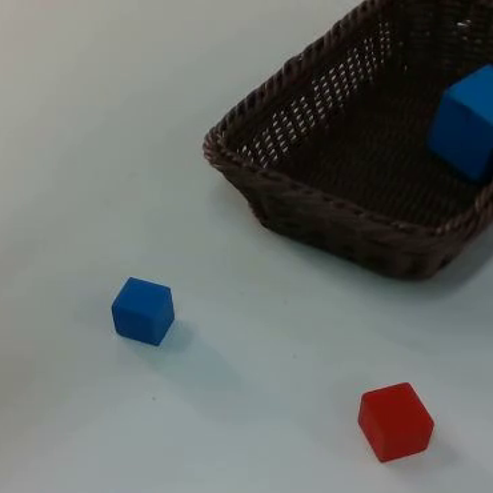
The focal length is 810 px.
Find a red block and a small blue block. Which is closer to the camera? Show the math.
Red block: at (396, 420), depth ≈ 44.0 cm
Small blue block: at (141, 312), depth ≈ 49.6 cm
Compare the depths: 44.0 < 49.6
Closer to the camera: red block
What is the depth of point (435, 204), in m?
0.57
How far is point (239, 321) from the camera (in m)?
0.53
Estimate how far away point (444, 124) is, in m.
0.58
